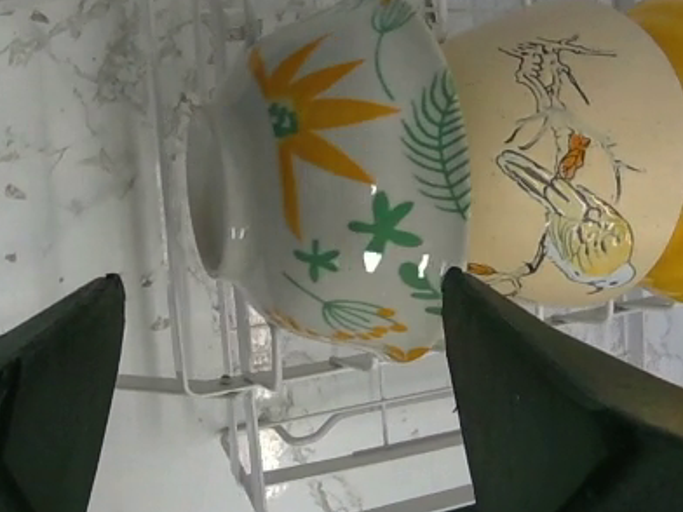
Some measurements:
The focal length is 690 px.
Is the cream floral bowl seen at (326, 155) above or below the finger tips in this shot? Above
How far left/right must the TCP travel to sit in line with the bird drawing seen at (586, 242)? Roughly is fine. Right: 0.09 meters
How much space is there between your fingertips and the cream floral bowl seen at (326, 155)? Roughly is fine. 0.04 meters
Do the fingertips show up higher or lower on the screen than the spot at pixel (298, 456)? Higher
